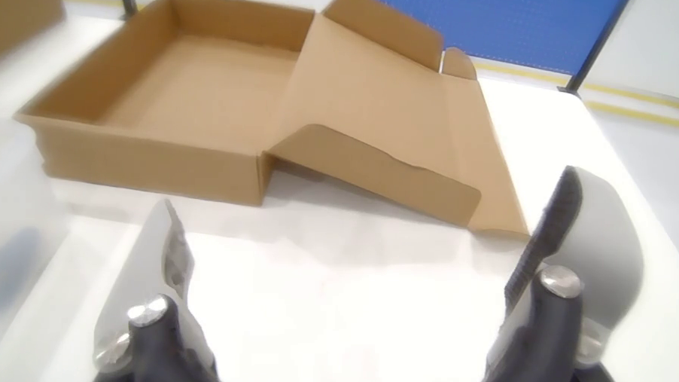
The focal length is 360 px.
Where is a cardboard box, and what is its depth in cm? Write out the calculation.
Location: (202, 90)
Edges: (73, 70), (488, 118)
Apparent size = √((488 − 73)² + (118 − 70)²) = 418 px
True size ≈ 48.9 cm
Depth = focal length × true size ÷ apparent size = 360 × 48.9 ÷ 418 = 42.1 cm
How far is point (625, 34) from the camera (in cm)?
224.3
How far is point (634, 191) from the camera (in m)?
0.440
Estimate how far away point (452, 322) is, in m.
0.291
